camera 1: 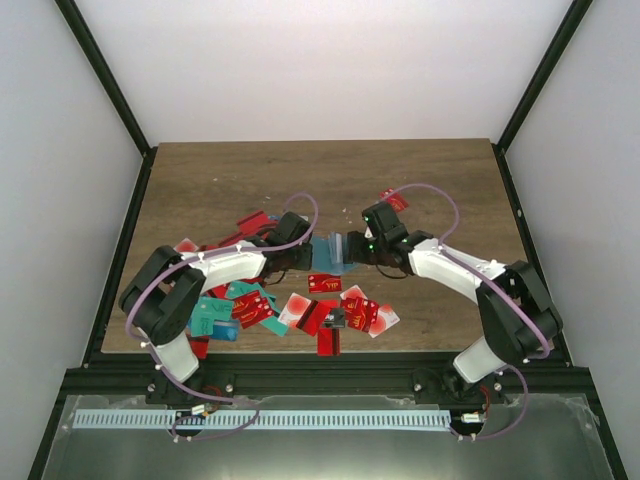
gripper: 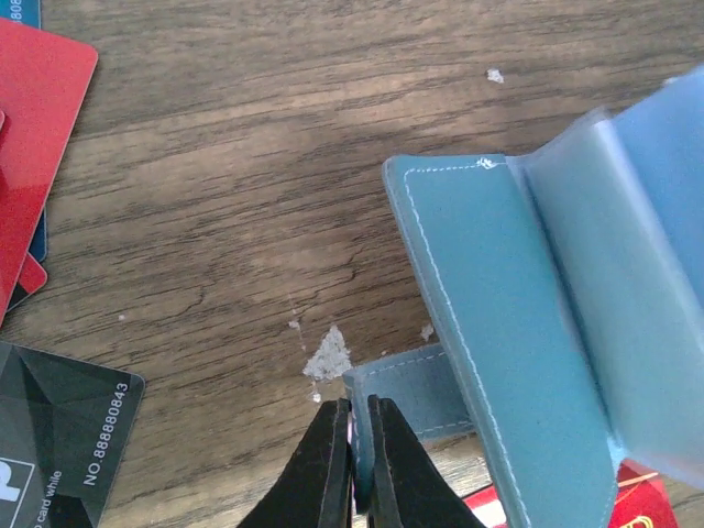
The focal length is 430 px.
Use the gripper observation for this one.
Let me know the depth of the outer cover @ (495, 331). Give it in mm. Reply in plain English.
Depth: 98 mm.
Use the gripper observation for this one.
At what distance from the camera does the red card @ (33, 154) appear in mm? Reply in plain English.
It's about 118 mm away.
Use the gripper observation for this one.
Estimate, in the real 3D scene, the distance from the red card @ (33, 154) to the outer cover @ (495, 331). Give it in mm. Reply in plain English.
Somewhere around 131 mm.
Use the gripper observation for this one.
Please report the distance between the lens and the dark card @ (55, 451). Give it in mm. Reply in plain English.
Close to 113 mm.
